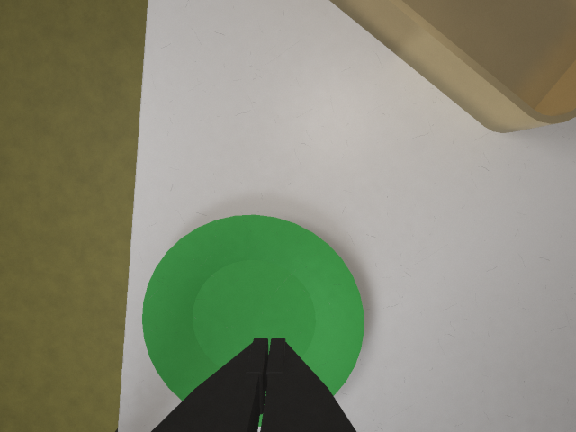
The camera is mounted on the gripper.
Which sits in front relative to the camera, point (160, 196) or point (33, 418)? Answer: point (160, 196)
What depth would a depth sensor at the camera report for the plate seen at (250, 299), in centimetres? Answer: 35.5 centimetres
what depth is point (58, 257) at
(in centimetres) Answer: 122.7 centimetres
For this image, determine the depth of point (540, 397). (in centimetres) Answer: 36.5 centimetres
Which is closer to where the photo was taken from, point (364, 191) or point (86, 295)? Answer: point (364, 191)
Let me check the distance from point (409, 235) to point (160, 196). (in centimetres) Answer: 25.9 centimetres
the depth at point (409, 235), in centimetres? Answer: 34.6 centimetres
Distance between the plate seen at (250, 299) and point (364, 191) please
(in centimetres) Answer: 16.3 centimetres
